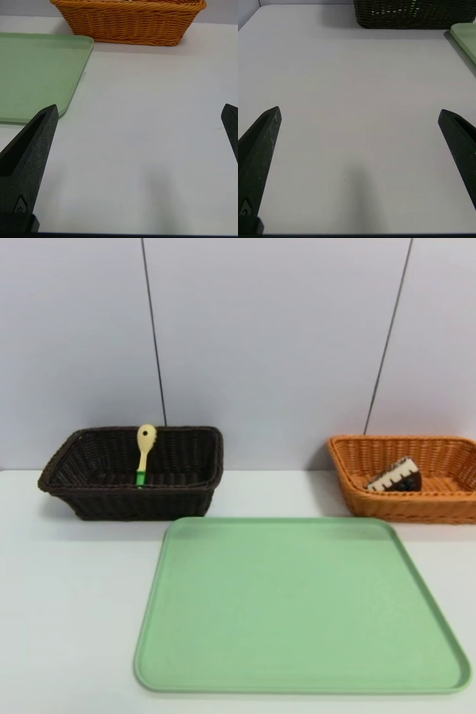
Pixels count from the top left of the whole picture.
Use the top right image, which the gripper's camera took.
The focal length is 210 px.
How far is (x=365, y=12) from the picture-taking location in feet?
1.36

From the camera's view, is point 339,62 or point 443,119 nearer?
point 443,119

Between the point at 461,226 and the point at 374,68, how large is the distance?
236 mm

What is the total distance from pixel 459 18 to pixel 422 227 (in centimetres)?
41.5

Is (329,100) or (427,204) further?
(329,100)

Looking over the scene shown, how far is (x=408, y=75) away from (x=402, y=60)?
4.1 cm

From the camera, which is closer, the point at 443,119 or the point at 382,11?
the point at 443,119

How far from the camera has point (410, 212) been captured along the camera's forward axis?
0.578 ft

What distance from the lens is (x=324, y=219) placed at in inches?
6.59

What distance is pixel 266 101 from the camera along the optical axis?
26.9 cm

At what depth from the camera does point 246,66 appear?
327 mm

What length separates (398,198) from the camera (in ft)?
0.60

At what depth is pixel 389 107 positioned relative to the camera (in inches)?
10.62

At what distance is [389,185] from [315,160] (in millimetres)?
73

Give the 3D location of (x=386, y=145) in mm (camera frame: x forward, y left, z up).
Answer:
(225, -30, -28)

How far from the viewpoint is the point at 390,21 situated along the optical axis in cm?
43.1

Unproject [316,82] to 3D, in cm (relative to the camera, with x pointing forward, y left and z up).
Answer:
(30.2, 5.8, 5.2)
